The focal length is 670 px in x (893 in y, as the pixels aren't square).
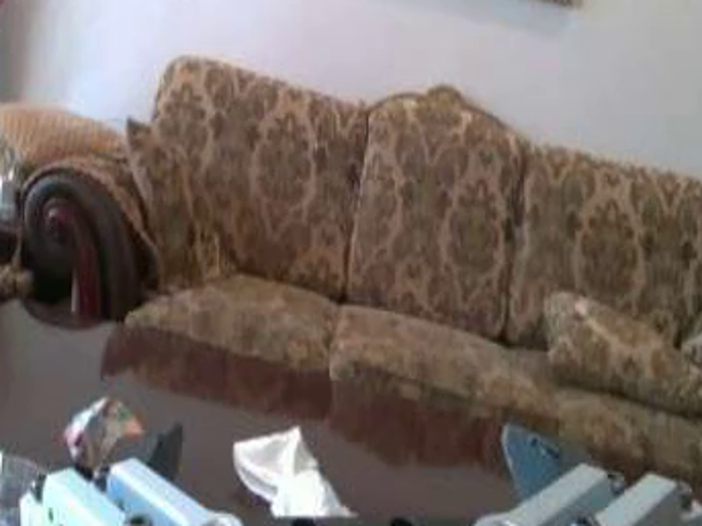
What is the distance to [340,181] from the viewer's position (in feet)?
7.274

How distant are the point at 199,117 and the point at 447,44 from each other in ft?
3.064

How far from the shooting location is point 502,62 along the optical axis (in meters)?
2.465

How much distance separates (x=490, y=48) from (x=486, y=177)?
45.8 centimetres

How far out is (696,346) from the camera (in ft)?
6.851

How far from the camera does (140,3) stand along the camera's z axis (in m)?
2.460

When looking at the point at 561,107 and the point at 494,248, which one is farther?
the point at 561,107

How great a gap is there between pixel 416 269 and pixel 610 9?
40.91 inches

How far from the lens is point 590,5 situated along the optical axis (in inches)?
95.83

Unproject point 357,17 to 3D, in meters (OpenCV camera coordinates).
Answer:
(0.022, -0.688, 2.459)

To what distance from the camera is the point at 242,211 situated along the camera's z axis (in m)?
2.178

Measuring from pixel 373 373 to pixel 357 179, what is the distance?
2.417 feet

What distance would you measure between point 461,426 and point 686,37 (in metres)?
1.789

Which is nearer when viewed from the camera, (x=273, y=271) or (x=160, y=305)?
(x=160, y=305)

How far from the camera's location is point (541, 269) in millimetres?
2182

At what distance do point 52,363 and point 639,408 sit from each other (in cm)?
141.2

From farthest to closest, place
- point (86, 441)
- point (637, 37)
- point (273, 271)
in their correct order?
point (637, 37), point (273, 271), point (86, 441)

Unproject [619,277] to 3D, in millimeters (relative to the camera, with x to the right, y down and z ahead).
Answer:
(844, 30, 2166)

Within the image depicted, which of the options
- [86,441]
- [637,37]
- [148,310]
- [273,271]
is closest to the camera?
[86,441]

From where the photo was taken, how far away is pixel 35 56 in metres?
2.484

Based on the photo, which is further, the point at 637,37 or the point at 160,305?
the point at 637,37

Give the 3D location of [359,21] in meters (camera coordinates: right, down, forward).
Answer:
(0.030, -0.677, 2.460)

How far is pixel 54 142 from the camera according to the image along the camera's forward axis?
2035 mm
